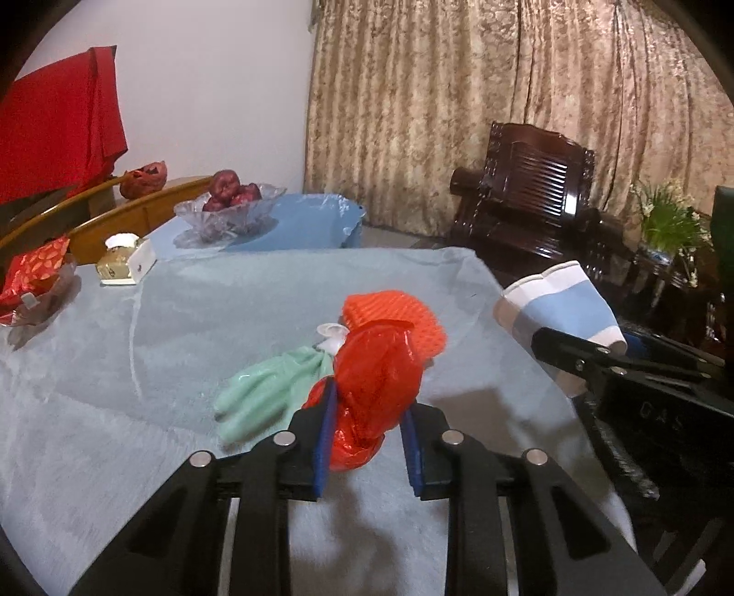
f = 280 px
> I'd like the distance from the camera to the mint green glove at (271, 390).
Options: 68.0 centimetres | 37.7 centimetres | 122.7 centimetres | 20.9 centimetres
20.9 centimetres
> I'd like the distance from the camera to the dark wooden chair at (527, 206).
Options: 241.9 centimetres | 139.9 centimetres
139.9 centimetres
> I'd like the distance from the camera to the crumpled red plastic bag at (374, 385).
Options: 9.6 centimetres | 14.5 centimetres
9.6 centimetres
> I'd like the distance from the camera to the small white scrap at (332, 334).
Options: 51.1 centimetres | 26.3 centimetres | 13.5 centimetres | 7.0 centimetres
26.3 centimetres
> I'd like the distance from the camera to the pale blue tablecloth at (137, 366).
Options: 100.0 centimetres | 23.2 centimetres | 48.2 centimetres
23.2 centimetres
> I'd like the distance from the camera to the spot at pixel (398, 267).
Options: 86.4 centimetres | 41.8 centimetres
41.8 centimetres
